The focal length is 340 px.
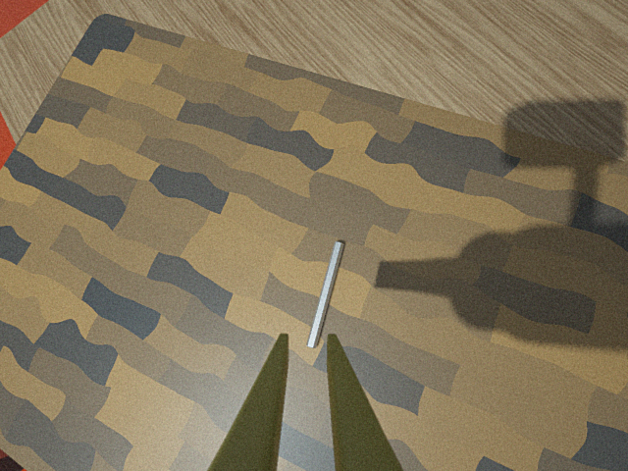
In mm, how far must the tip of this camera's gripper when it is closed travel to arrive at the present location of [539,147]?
237

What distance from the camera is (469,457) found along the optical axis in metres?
0.23

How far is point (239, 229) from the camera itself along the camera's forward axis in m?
0.29

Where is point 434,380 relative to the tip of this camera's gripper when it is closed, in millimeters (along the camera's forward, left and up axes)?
(79, -88, -49)

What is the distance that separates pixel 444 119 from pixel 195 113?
22.9 centimetres

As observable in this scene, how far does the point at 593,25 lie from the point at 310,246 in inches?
11.50

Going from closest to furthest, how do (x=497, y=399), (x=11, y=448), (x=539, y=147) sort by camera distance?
1. (x=497, y=399)
2. (x=539, y=147)
3. (x=11, y=448)

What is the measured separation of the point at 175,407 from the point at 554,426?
27.1cm

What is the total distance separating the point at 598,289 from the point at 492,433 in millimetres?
121

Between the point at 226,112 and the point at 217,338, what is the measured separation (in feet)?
0.67

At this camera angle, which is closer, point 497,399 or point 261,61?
point 497,399

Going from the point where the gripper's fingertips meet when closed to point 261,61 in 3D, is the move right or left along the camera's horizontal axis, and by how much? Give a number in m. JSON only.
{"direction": "left", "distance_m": 0.048}

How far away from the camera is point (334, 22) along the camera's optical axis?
1.061 ft

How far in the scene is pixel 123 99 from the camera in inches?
13.74

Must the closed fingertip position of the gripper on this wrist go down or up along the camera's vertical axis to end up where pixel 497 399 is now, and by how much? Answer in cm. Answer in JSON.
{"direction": "down", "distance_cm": 5.8}

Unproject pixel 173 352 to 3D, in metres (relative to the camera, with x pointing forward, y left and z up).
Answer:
(0.279, 0.116, -0.096)

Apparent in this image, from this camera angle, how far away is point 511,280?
244 mm

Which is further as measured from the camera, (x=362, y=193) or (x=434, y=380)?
(x=362, y=193)

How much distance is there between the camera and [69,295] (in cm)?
30.9

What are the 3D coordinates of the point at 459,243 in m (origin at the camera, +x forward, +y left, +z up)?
(0.256, -0.110, -0.006)

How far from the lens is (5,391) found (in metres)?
0.30

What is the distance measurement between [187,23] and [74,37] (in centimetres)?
14.1

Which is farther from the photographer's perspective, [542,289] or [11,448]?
[11,448]

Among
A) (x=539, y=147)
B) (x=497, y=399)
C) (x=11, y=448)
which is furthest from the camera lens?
(x=11, y=448)

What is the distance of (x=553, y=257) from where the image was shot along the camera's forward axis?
24.2 centimetres

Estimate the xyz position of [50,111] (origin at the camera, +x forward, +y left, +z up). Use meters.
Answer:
(0.364, 0.283, 0.133)

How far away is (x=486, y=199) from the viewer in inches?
10.23
